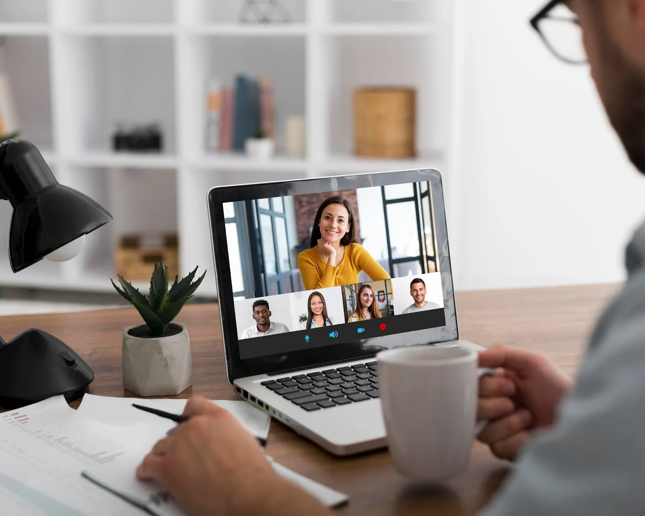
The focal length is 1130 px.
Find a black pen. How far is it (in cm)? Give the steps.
Pixel: (180, 419)
Edges: (132, 404), (265, 443)
Size in pixels = √((265 − 132)² + (443 − 404)²) = 139 px
True size ≈ 14.0 cm
Depth = focal length × true size / size in pixels = 1130 × 14.0 / 139 = 113.8 cm
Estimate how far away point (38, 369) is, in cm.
123.7
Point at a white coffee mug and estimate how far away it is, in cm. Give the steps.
Pixel: (431, 408)
Edges: (428, 346), (432, 479)
Size in pixels = √((432 − 428)² + (479 − 346)²) = 133 px
True size ≈ 12.0 cm
Depth = focal length × true size / size in pixels = 1130 × 12.0 / 133 = 102.0 cm
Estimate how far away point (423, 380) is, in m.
1.004
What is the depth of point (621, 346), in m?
0.768
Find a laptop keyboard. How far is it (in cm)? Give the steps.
Pixel: (328, 386)
Edges: (266, 388), (377, 381)
Size in pixels = √((377 − 266)² + (388 − 381)²) = 111 px
True size ≈ 12.2 cm
Depth = focal length × true size / size in pixels = 1130 × 12.2 / 111 = 124.2 cm
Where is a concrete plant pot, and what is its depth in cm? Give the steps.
Pixel: (157, 363)
Edges: (123, 363), (192, 363)
Size in pixels = 192 − 123 = 69 px
True size ≈ 7.7 cm
Depth = focal length × true size / size in pixels = 1130 × 7.7 / 69 = 126.1 cm
